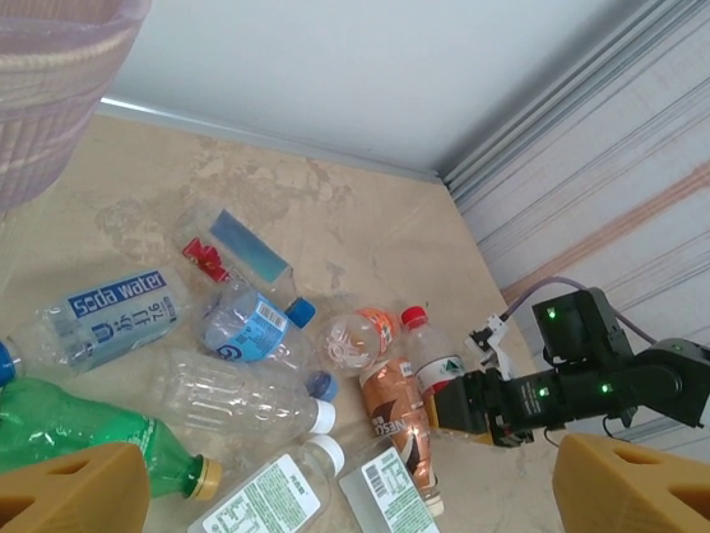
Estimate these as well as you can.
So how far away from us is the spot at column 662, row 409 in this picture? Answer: About 433 mm
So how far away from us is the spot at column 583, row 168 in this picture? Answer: About 859 mm
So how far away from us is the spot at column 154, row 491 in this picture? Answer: About 331 mm
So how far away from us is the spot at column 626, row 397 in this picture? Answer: About 451 mm
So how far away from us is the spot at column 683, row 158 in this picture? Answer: About 755 mm
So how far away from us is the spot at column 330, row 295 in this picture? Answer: About 614 mm
